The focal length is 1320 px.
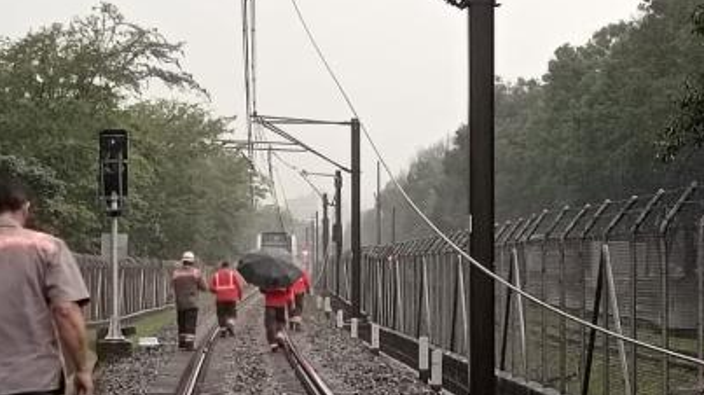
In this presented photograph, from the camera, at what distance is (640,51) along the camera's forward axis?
5820cm

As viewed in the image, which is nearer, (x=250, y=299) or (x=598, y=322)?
(x=598, y=322)

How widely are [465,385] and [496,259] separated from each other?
5.67 ft

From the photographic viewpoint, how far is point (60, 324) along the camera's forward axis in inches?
222

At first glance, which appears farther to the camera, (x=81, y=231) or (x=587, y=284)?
(x=81, y=231)

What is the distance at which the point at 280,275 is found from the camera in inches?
948

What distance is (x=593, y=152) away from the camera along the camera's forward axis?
68111 millimetres

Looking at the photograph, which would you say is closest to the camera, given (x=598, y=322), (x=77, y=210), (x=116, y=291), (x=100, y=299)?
(x=598, y=322)

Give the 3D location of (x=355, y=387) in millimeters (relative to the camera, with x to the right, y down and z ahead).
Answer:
(51, 2788, 19353)

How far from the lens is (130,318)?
45.3 m

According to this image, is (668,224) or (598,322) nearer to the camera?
(668,224)

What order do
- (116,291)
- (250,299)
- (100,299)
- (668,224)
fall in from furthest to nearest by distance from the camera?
(250,299) > (100,299) > (116,291) > (668,224)

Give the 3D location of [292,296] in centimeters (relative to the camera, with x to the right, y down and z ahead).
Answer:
(-126, 209, 2795)

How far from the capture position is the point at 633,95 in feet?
190

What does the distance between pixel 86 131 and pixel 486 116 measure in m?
40.0

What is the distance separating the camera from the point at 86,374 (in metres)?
5.78

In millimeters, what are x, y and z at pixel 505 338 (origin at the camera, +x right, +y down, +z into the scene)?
(1997, 1827, 17124)

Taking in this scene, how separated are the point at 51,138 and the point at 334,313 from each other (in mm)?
13916

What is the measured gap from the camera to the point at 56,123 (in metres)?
52.3

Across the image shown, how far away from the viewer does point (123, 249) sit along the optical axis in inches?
1203

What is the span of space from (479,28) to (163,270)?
51484mm

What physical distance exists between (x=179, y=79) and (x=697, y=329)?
5668cm

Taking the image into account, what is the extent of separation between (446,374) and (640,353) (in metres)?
7.27
